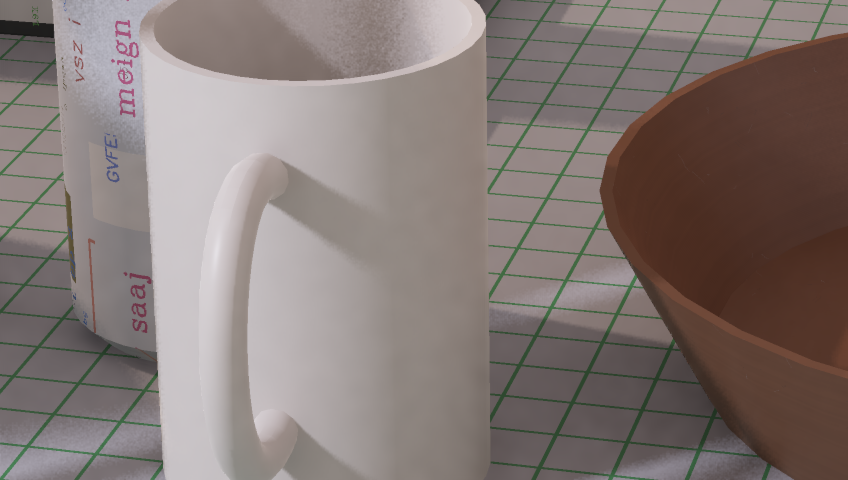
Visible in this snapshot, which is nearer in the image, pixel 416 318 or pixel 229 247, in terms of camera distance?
pixel 229 247

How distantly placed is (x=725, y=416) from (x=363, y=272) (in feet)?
0.35

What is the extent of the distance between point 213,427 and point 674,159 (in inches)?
7.45

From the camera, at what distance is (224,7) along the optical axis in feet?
2.42

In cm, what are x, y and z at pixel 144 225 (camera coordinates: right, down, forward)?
(-6.5, -0.3, 77.7)

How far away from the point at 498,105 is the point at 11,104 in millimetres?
140

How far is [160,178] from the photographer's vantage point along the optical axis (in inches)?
27.77

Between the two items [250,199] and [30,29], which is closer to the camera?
[250,199]

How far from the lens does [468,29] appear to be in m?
0.72

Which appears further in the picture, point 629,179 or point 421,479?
point 629,179

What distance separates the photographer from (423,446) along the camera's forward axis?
717mm

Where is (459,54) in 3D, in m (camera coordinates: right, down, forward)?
(0.007, -0.039, 0.691)

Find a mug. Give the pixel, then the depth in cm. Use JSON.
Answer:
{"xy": [319, 237], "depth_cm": 68.9}

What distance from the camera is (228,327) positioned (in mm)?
661

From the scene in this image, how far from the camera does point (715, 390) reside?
0.74m

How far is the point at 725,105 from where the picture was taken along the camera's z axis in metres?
0.84

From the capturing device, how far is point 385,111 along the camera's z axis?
68.2 cm
